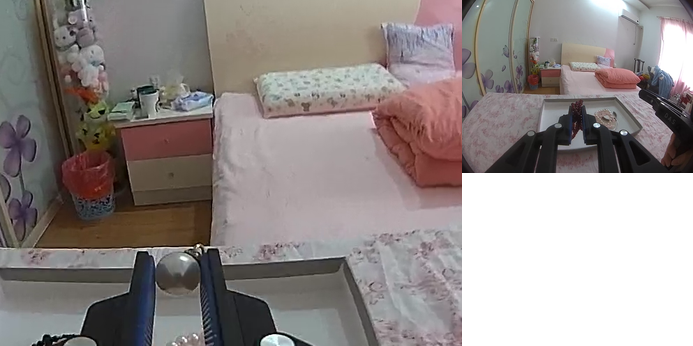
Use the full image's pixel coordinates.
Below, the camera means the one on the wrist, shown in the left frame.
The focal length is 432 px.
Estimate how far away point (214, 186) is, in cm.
135.7
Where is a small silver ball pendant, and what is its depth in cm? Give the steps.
Pixel: (177, 273)
Edge pixels: (176, 294), (179, 252)
Size in pixels = √((179 − 176)² + (294 − 252)²) = 42 px
True size ≈ 1.2 cm
Depth = focal length × true size / size in pixels = 432 × 1.2 / 42 = 12.3 cm
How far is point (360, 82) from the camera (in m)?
1.795
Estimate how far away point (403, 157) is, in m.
1.211
